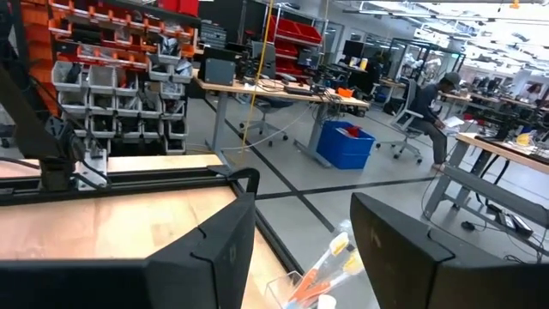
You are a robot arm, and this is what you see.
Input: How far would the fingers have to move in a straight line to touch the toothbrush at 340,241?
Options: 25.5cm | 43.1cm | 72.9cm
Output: 25.5cm
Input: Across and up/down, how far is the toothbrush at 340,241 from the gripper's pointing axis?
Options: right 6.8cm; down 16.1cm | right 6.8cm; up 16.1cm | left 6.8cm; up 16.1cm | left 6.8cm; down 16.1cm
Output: right 6.8cm; down 16.1cm
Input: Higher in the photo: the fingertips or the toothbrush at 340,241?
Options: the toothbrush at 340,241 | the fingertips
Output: the fingertips
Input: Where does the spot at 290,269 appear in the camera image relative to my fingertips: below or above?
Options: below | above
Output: below
